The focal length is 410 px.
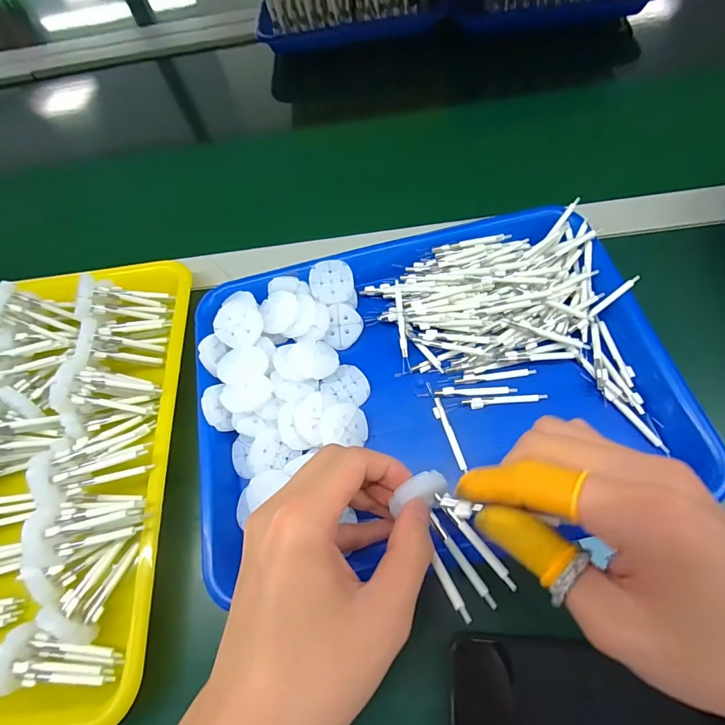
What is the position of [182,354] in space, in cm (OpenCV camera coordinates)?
(-14.1, -0.6, 32.0)

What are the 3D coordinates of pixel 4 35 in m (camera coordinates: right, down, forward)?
(-1.078, -0.986, 1.227)

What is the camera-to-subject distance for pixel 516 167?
2.433 feet

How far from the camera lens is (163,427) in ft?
0.955

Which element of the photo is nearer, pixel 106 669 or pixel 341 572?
pixel 341 572

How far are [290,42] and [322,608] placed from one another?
61.6 centimetres

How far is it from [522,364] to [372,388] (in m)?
0.114

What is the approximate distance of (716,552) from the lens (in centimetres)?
13.6

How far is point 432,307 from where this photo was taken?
31.4cm

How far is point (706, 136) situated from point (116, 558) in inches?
74.55

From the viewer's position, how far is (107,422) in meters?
0.307

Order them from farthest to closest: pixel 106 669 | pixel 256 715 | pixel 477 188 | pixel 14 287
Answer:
pixel 477 188
pixel 14 287
pixel 106 669
pixel 256 715

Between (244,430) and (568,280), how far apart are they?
0.273 metres

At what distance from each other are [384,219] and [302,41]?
0.398 metres

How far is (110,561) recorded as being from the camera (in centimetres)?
26.6

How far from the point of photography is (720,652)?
5.27 inches

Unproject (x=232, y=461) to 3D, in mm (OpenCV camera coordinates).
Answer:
(-93, 71, 291)

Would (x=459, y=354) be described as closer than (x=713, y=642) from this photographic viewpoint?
No

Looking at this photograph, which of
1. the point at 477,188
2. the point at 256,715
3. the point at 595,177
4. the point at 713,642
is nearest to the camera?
the point at 713,642

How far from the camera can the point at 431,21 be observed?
50.4 cm

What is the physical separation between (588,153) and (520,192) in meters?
0.122

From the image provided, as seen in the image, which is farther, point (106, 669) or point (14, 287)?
point (14, 287)

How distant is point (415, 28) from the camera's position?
0.515m
